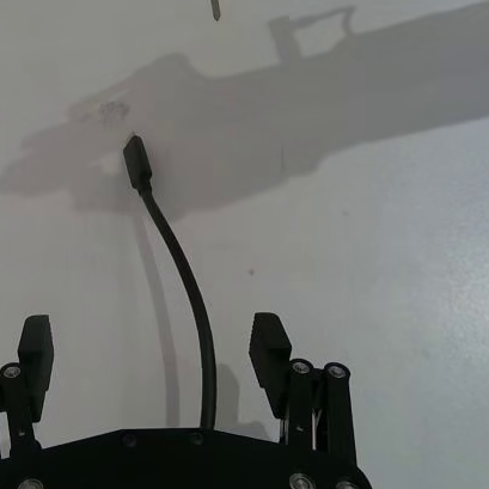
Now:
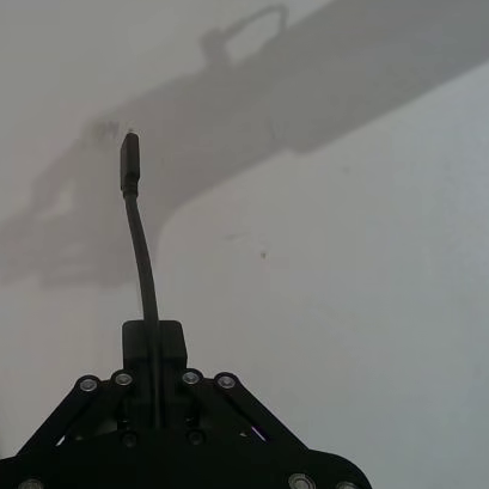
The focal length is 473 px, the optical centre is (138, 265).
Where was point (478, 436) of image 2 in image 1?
[397, 468]
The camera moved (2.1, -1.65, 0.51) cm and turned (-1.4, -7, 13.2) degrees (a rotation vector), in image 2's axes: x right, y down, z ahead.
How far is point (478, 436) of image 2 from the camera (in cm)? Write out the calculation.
Match in image 1: (397, 468)
Lens distortion: too large to triangulate
Depth: about 20.5 cm
